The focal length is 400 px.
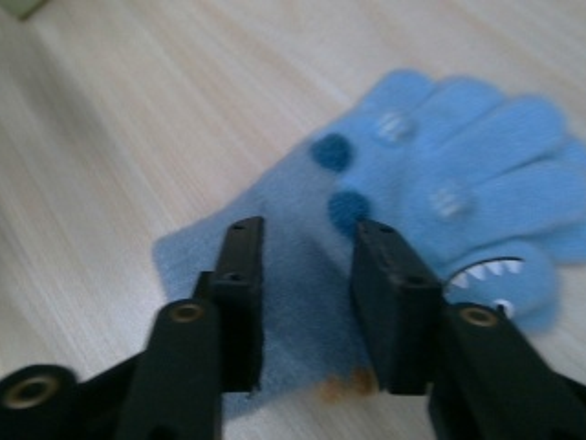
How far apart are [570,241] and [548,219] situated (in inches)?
0.48

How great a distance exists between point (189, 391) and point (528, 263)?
0.106 m

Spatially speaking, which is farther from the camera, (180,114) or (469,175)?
(180,114)

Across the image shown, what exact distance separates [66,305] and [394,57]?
16.3 cm

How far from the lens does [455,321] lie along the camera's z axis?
6.6cm

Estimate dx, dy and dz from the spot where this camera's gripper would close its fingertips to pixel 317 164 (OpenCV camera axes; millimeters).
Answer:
(5, -23, 9)

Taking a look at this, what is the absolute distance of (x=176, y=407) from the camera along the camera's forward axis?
0.159ft

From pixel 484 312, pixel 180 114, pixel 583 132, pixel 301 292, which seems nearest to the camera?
pixel 484 312

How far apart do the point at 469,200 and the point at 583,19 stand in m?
0.094

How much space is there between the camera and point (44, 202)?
16.5 cm

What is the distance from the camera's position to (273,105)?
0.534 feet

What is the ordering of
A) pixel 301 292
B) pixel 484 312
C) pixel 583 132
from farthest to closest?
pixel 583 132 → pixel 301 292 → pixel 484 312

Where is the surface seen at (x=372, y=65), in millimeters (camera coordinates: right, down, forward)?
(32, -62, 162)

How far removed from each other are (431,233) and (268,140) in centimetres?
7.3

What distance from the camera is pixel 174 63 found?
0.580 feet

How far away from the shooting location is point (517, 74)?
0.152m

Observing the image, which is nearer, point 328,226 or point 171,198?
point 328,226

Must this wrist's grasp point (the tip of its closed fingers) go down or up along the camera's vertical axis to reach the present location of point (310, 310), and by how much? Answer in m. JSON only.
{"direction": "down", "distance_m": 0.018}

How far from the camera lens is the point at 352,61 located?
0.537 ft

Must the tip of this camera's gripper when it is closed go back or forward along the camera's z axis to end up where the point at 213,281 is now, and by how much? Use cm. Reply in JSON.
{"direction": "back", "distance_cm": 4.0}

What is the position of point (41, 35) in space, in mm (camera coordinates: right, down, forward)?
(-129, -94, 195)

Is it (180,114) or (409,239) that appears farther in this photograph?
(180,114)

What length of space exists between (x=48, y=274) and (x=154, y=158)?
0.208 feet

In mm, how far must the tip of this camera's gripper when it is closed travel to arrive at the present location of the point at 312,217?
10

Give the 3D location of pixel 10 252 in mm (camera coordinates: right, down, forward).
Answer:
(-120, 14, 160)

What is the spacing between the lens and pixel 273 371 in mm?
118

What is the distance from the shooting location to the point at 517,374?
55mm
